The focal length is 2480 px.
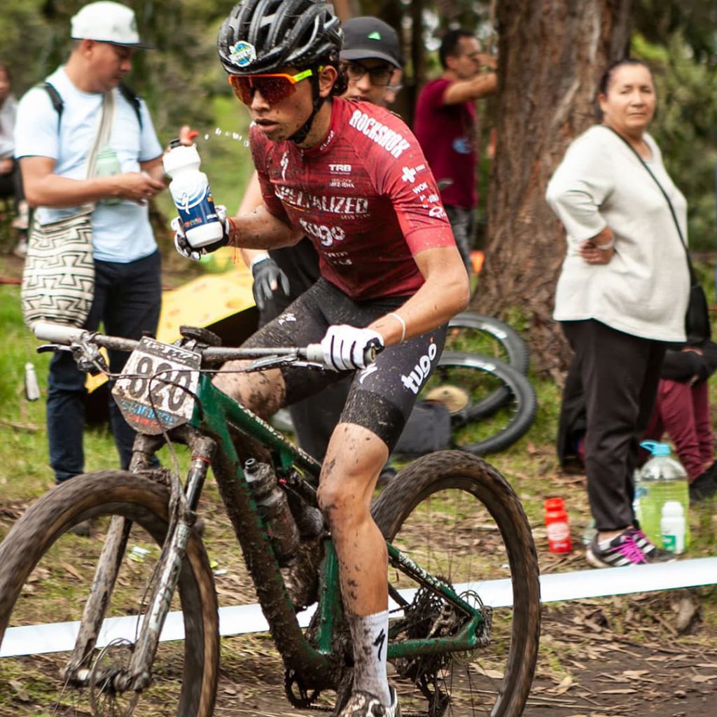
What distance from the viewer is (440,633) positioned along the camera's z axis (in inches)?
323

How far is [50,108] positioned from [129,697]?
213 inches

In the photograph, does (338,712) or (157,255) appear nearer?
(338,712)

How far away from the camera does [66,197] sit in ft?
36.6

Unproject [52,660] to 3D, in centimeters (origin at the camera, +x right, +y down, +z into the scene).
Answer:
(-103, 102, 834)

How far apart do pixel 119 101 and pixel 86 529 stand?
558 centimetres

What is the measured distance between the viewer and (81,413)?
12.0 metres

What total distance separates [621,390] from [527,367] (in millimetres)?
4862

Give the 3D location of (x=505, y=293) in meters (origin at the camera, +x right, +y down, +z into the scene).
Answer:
(1.06, -0.47, 17.81)

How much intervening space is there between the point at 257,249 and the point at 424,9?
65.5 ft

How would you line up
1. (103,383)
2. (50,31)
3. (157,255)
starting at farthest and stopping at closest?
1. (50,31)
2. (103,383)
3. (157,255)

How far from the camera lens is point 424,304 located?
6.84 meters

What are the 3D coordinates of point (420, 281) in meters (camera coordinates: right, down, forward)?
(0.20, -0.25, 8.11)

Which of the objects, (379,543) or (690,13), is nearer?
(379,543)

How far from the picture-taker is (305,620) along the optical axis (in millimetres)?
9336

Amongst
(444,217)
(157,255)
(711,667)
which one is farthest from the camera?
(157,255)

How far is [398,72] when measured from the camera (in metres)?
12.9

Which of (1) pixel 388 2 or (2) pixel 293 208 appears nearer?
(2) pixel 293 208

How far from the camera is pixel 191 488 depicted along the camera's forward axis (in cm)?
644

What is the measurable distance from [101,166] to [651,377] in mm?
2934

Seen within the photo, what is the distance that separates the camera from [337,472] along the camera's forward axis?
7.10 metres

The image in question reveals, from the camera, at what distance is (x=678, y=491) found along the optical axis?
12.6 m

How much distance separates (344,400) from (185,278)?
520 inches
